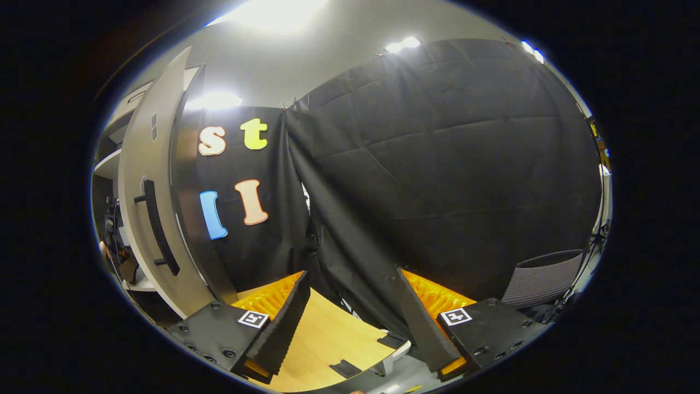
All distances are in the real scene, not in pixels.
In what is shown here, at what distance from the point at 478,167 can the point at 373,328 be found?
26.73 inches

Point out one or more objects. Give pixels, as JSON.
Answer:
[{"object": "wooden table", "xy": [328, 345]}]

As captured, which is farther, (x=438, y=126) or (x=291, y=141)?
(x=291, y=141)

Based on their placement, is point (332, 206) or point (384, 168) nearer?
point (384, 168)

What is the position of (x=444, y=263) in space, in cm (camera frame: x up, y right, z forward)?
(-27.5, 36.8, 56.6)

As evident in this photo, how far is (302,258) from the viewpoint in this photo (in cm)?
107.3

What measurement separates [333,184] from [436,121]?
0.59m

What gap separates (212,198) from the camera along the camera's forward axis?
74.8 cm

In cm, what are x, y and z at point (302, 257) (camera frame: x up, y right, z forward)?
(-42.6, -31.8, 107.4)

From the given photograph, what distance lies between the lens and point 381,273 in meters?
0.76

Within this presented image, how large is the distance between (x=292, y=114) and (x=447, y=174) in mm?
1134

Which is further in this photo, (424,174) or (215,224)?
(215,224)

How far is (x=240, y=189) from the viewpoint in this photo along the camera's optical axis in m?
0.93

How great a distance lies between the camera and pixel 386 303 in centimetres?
75.2

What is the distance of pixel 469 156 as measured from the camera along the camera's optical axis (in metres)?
0.46

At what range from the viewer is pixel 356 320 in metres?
0.47

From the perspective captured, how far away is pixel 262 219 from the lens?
100.9 centimetres

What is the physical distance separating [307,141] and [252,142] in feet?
1.37
